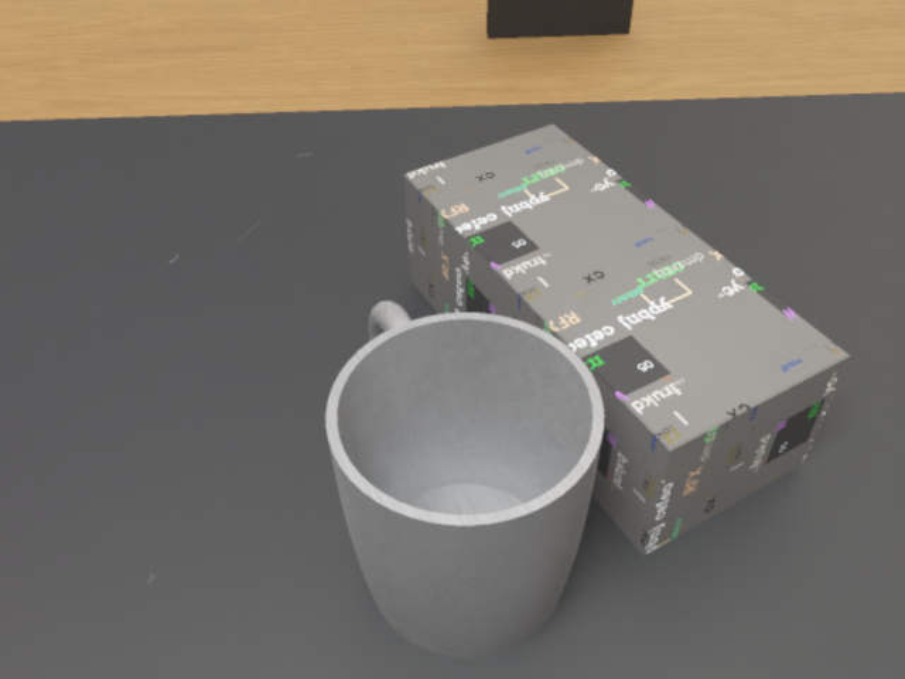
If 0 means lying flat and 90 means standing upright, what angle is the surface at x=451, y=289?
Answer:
90 deg
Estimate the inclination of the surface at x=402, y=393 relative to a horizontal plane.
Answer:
88 deg
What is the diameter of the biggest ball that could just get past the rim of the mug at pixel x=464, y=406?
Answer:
73 mm
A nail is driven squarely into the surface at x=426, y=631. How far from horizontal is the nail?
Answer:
6 deg
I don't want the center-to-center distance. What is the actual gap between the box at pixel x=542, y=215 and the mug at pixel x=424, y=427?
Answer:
16 mm
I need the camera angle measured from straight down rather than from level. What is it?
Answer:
45 deg
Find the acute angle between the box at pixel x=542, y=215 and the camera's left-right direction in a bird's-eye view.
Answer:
60 deg
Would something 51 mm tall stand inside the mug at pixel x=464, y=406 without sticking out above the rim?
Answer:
yes
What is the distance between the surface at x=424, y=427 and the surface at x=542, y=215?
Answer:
103 mm
